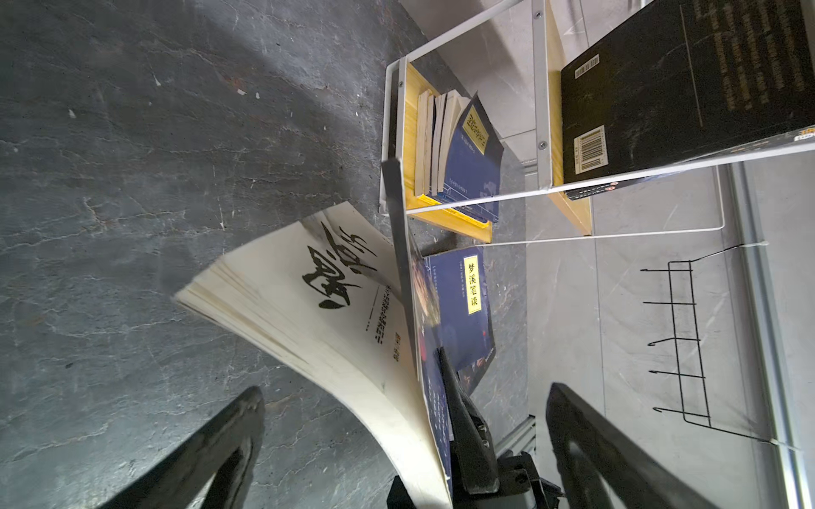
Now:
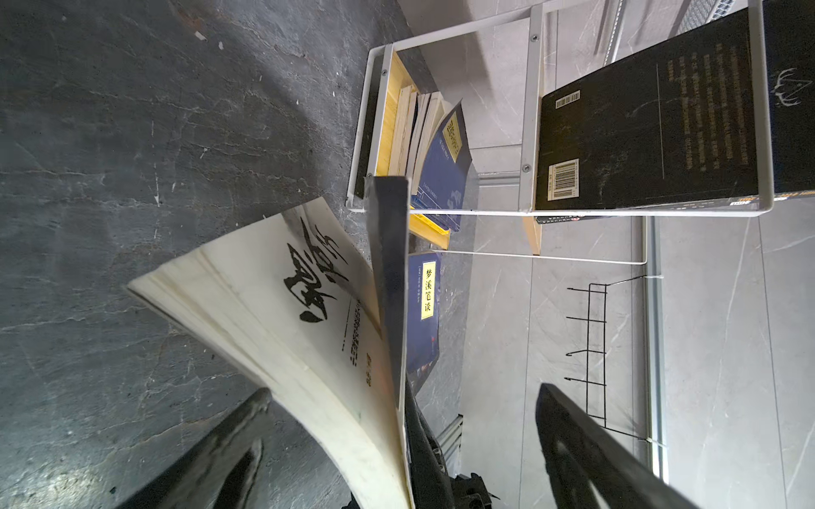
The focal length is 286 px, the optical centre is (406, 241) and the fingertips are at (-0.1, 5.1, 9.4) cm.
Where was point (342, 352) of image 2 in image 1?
[366, 332]
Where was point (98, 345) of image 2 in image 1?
[192, 339]
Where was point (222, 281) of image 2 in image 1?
[243, 284]
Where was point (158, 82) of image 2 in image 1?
[214, 134]
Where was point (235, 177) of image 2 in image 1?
[279, 199]
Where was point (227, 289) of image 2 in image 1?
[249, 289]
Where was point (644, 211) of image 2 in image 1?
[685, 165]
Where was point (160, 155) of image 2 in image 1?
[221, 190]
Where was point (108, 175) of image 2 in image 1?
[187, 211]
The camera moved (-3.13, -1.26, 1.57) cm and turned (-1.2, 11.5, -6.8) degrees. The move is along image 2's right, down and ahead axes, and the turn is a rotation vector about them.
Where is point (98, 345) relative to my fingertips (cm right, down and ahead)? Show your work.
Same point in image 1: (192, 339)
Lens distortion: small
With the camera's turn undone = (192, 339) rotated by (1.2, -11.5, 6.8) degrees = (74, 317)
Shift in y = 317 − 345 = -28 px
Pixels from centre = 317 − 241 = 76 px
Depth = (focal length × move down − pixels from centre × move ahead) / shift = (286 × (-1.26) − 76 × 1.57) / (-28) = (-360.36 − 119.32) / (-28) = -479.68 / (-28) = 17.1 cm
Right of the camera ≈ -18.5 cm
Down from the camera ≈ 5.8 cm
From the fingertips = (right, down, depth) − fingertips = (-18.5, 5.8, 17.1) − (-0.1, 5.1, 9.4) = (-18.4, 0.7, 7.7) cm
Would the fingertips close on that exact spot? no
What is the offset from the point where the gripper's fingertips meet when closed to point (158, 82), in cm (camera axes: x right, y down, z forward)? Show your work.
Same point in image 1: (214, 134)
Lens distortion: small
With the camera's turn undone = (214, 134) rotated by (1.2, -11.5, 6.8) degrees = (132, 77)
Shift in x = 132 − 158 = -26 px
Pixels from centre = 132 − 406 = -274 px
Depth = (focal length × move right − pixels from centre × move ahead) / shift = (286 × (-3.13) − (-274) × 1.57) / (-26) = (-895.18 − (-430.18)) / (-26) = -465 / (-26) = 17.9 cm
Right of the camera ≈ -15.7 cm
Down from the camera ≈ -9.4 cm
From the fingertips = (right, down, depth) − fingertips = (-15.7, -9.4, 17.9) − (-0.1, 5.1, 9.4) = (-15.6, -14.5, 8.5) cm
Would the fingertips close on that exact spot? no
